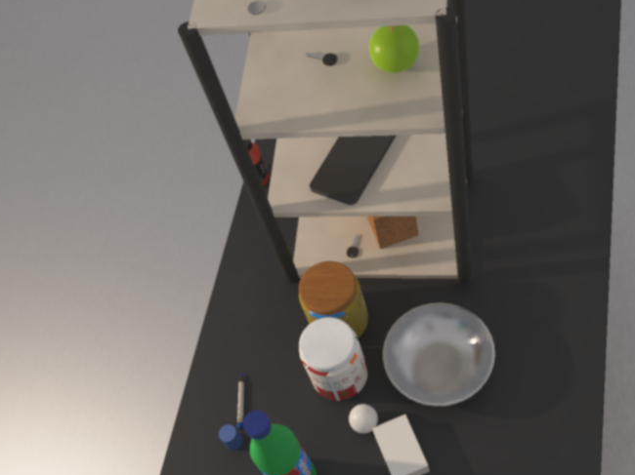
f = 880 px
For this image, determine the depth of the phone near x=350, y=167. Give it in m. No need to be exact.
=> 1.2
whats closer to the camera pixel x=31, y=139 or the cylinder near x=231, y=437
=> cylinder near x=231, y=437
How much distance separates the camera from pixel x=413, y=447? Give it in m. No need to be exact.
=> 1.2
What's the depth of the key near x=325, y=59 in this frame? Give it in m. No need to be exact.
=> 1.1
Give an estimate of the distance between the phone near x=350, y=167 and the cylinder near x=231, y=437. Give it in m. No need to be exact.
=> 0.4
